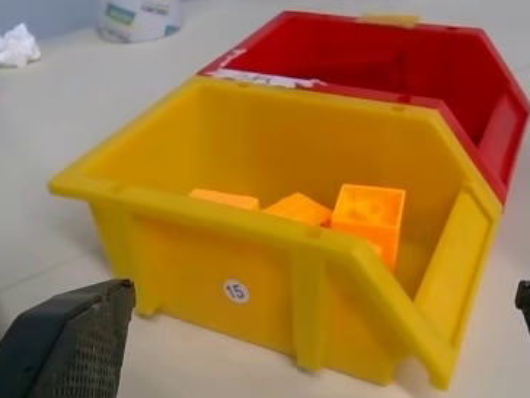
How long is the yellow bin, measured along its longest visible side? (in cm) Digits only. 19.1
